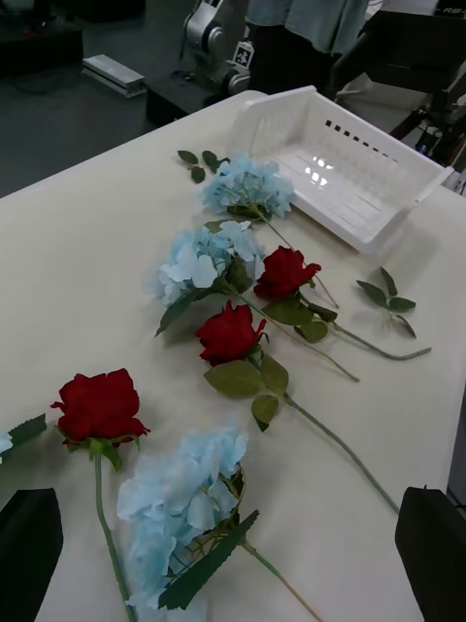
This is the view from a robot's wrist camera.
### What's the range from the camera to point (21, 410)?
I'd estimate 39.2 cm.

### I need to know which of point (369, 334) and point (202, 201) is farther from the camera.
Point (202, 201) is deeper.

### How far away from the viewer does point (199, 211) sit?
Close to 66.6 cm.

